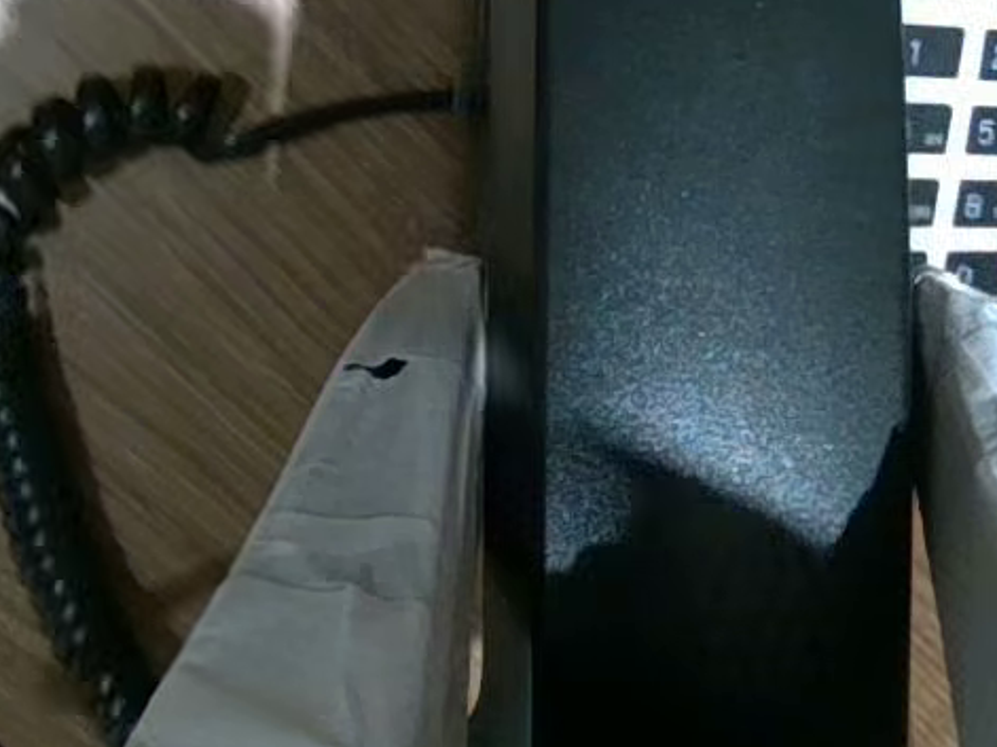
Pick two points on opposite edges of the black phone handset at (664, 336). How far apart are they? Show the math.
True span ≈ 2.8 cm
Opposite edges: (530, 336), (913, 336)
Apparent span = 913 − 530 = 383 px
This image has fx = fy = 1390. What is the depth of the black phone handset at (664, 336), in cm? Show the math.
Depth = focal length × true span ÷ apparent span = 1390 × 2.8 ÷ 383 = 10.2 cm
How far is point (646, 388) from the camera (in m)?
0.097
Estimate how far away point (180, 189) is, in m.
0.276
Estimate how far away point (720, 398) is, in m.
0.097
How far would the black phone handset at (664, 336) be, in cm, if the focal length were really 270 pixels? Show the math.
Depth = focal length × true span ÷ apparent span = 270 × 2.8 ÷ 383 = 2.0 cm
